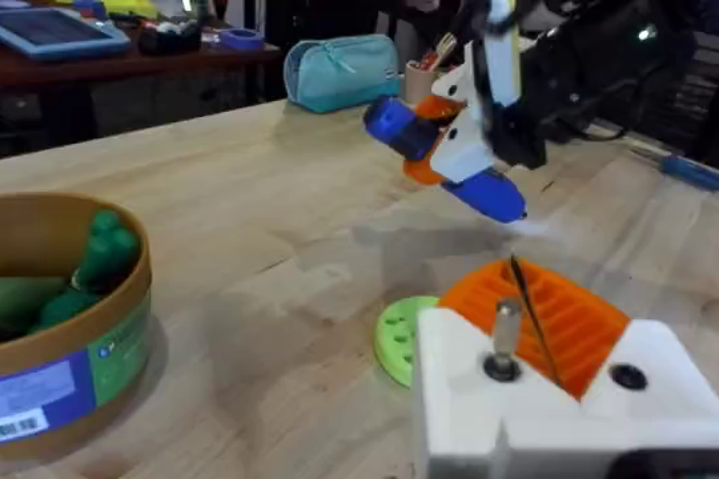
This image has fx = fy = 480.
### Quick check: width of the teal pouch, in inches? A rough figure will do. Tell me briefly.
Side to side, the width of the teal pouch is about 4 in.

